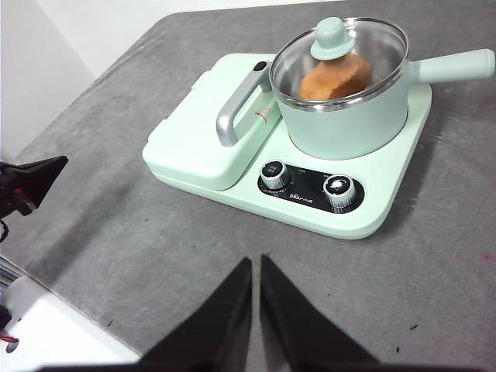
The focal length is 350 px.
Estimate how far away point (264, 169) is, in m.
0.429
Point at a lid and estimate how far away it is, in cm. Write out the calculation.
Location: (333, 46)
Edge pixels: (339, 21), (339, 109)
Size in pixels = 109 - 21 = 88 px
Real size ≈ 9.5 cm
Depth = focal length × real size / size in pixels = 350 × 9.5 / 88 = 37.8 cm
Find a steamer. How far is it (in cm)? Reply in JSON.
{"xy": [345, 116], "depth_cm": 37.1}
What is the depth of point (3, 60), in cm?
131.9
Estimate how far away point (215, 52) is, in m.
0.820
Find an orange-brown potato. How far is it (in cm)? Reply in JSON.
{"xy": [335, 77], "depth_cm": 40.0}
